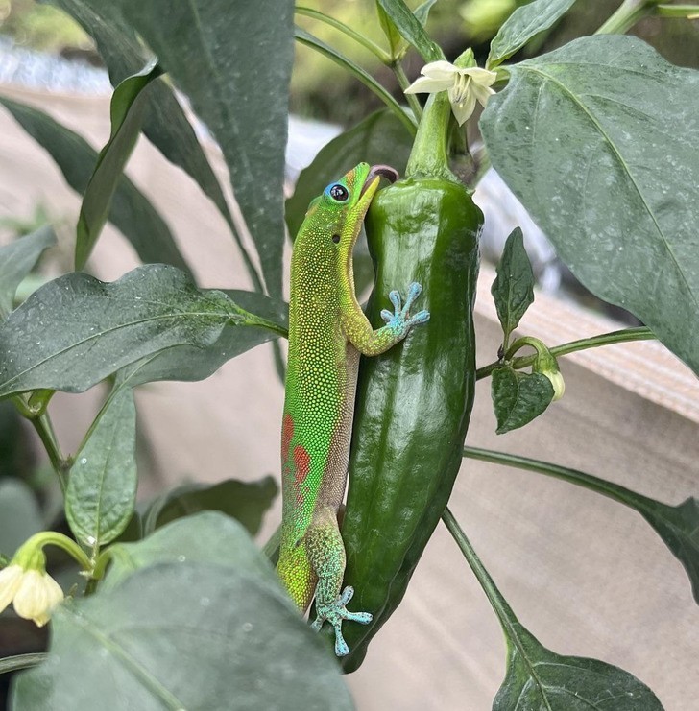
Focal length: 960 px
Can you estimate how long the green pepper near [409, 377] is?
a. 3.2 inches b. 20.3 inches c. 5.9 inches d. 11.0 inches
a. 3.2 inches

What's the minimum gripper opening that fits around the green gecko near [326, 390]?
0.4 inches.

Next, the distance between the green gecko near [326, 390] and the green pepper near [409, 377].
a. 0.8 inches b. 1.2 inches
b. 1.2 inches

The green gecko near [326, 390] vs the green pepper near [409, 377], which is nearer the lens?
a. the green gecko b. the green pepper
b. the green pepper

